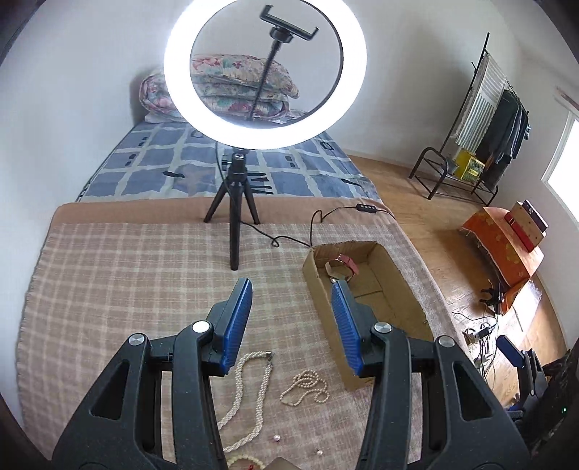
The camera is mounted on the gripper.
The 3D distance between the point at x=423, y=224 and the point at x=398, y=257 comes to 100.7 cm.
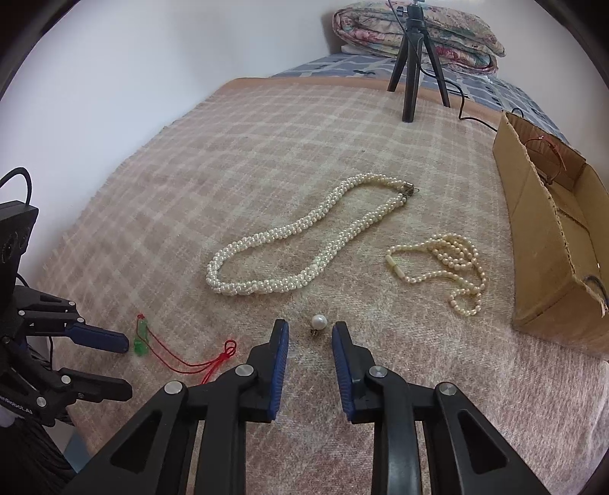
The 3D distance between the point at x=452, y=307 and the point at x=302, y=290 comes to 9.5 cm.
